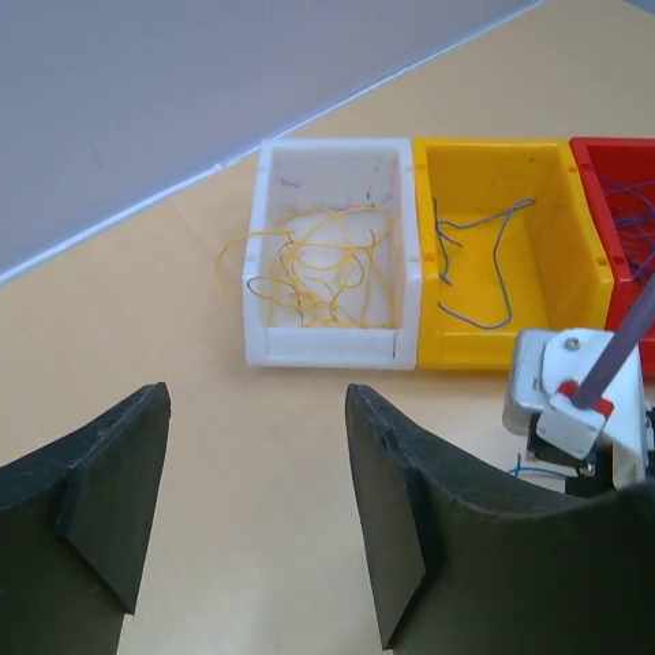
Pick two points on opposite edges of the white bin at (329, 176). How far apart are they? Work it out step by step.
Actual span: about 12.0 cm
Edges: (246, 254), (419, 254)
Span in the image = 419 - 246 = 173 px
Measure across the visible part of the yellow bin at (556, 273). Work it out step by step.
Actual span: about 12.3 cm
Edges: (422, 255), (603, 250)
Span in the image = sqrt((603 - 422)^2 + (255 - 250)^2) = 181 px
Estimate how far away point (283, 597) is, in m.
0.333
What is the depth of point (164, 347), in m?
0.432
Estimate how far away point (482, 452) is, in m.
0.370
